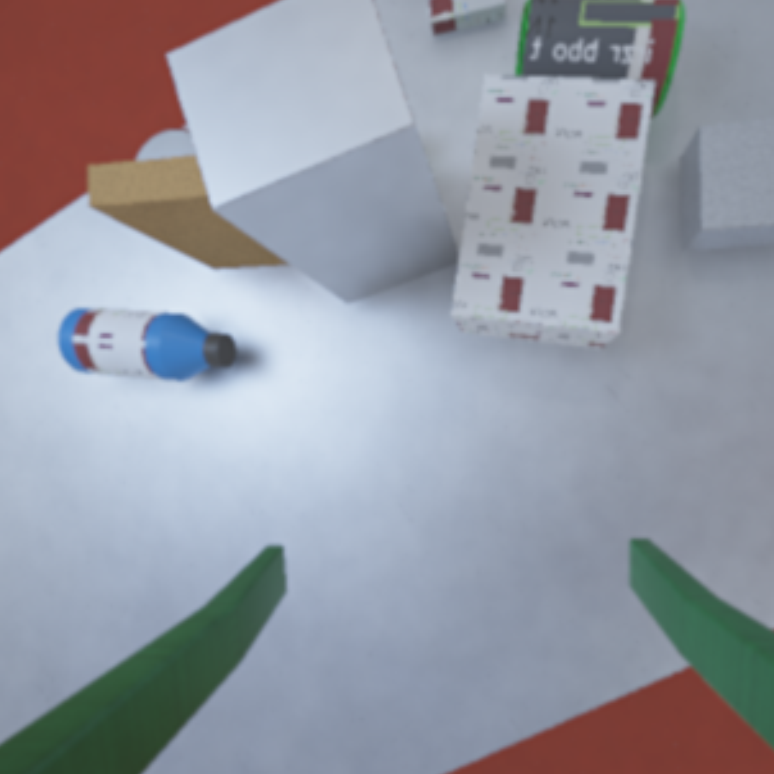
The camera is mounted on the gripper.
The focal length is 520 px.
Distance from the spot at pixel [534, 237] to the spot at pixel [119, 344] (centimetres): 34.2
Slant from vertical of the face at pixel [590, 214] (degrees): 90
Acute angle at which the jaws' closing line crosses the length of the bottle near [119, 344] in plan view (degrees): 7
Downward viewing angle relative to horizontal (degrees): 75
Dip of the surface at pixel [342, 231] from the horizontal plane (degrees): 90
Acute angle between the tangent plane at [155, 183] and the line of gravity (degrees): 90
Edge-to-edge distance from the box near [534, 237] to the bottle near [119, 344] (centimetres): 19.7
